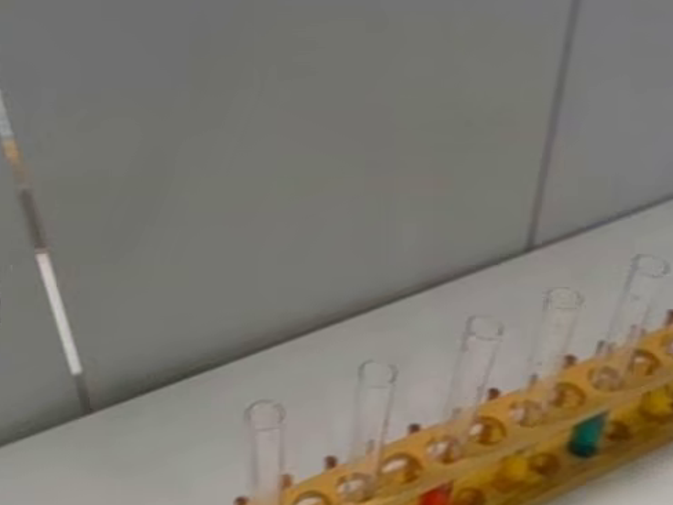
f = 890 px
Between pixel column 651, row 182 and pixel column 428, row 178, the lens is nearest to pixel column 428, row 178.
distance from pixel column 533, row 58 to pixel column 62, row 338 is roughly 15.4 in
The image puts pixel column 533, row 58 at a depth of 26.1 in.
The range from the camera to pixel column 62, row 338 is 24.0 in.
